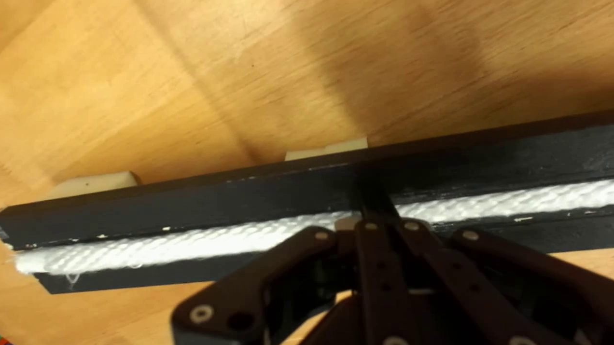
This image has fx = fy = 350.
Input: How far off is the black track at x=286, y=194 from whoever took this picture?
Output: 17.8 cm
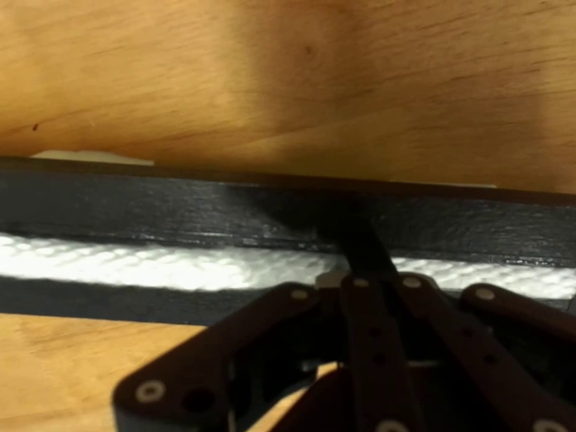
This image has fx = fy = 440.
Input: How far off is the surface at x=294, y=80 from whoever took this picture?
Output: 19.3 cm
